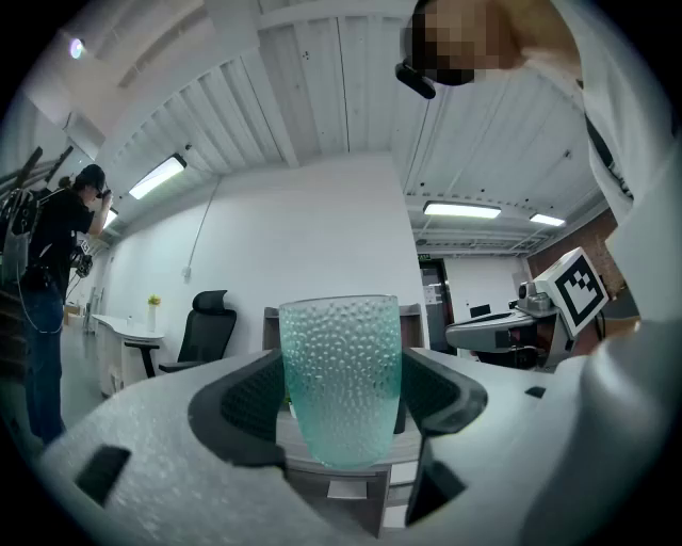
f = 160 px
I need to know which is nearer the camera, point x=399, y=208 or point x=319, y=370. point x=319, y=370
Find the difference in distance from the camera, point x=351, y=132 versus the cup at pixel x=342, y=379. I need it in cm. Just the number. 118.6
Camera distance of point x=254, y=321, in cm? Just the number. 98.7
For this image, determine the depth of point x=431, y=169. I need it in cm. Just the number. 159.5
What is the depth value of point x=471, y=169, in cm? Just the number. 147.4
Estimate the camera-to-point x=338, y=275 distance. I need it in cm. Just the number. 104.4
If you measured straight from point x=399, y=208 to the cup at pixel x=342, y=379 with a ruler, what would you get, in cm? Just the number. 131.9
